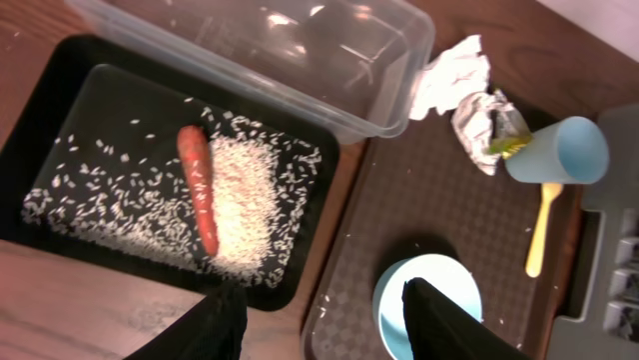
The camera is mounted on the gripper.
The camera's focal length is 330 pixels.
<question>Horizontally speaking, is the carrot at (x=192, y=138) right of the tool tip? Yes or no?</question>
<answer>no</answer>
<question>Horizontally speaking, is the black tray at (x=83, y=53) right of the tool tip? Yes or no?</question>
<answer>no</answer>
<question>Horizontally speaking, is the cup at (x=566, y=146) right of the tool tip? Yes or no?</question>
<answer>yes</answer>
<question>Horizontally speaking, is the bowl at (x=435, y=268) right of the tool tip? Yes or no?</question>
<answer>yes</answer>
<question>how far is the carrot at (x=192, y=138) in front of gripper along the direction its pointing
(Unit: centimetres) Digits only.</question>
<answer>22</answer>
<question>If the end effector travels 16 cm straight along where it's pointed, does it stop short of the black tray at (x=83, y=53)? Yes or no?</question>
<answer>yes</answer>
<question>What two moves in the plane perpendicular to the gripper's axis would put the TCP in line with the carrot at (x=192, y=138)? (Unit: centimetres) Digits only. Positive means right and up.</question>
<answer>-12, -3</answer>
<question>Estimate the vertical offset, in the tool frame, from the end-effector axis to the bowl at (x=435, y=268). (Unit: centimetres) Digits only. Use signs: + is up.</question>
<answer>-18</answer>
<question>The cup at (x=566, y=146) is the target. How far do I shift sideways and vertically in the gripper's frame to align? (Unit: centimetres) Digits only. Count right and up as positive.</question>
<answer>29, -6</answer>
